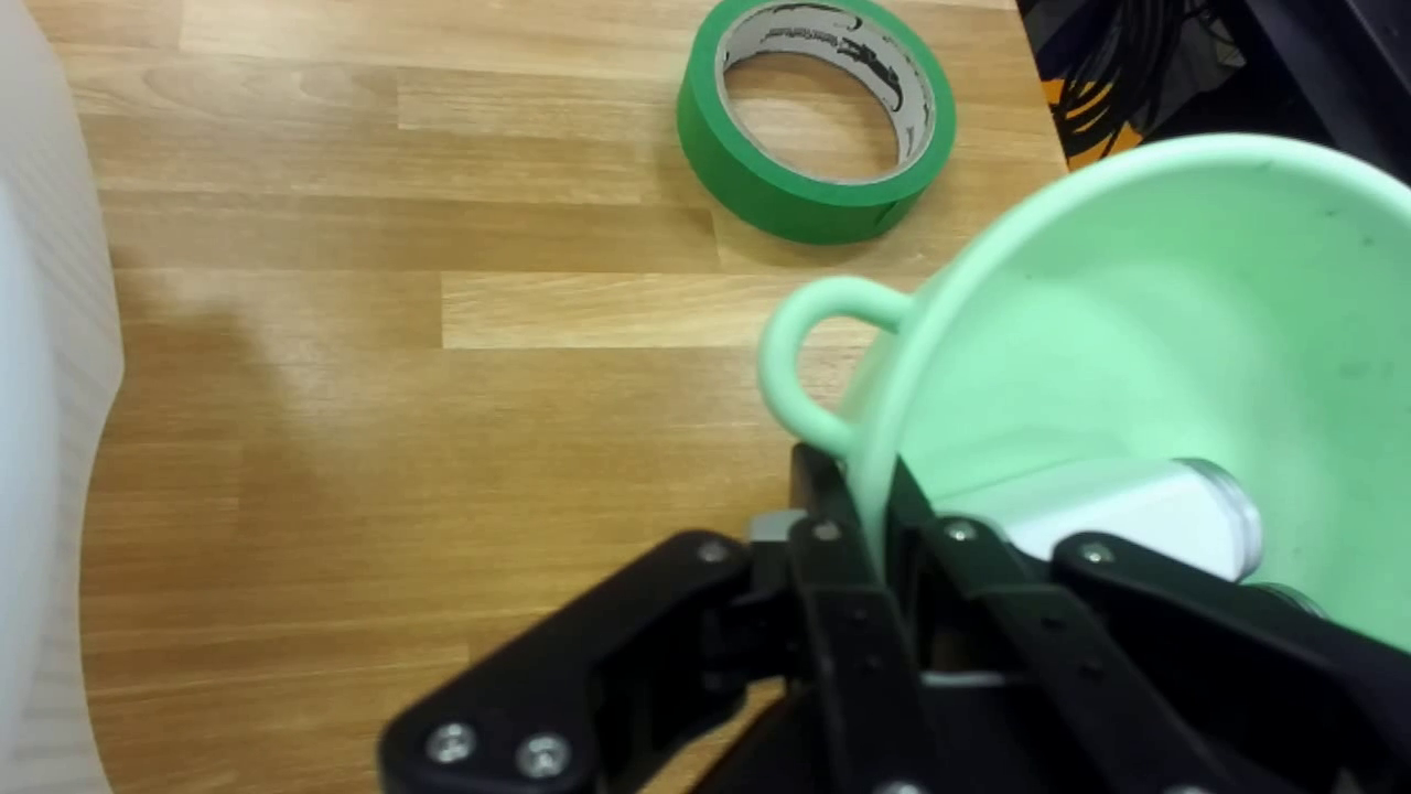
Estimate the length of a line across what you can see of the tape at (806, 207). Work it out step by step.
Actual span ≈ 10.0 cm
Opposite edges: (677, 121), (955, 121)
Span in pixels = 955 − 677 = 278 px
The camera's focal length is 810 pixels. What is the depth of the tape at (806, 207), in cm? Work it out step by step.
Distance from the camera = focal length × actual span ÷ span in pixels = 810 × 10.0 ÷ 278 = 29.1 cm
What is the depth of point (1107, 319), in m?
0.194
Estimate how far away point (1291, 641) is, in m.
0.100
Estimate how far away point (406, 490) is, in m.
0.229
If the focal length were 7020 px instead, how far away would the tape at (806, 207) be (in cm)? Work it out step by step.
Distance from the camera = focal length × actual span ÷ span in pixels = 7020 × 10.0 ÷ 278 = 252.5 cm
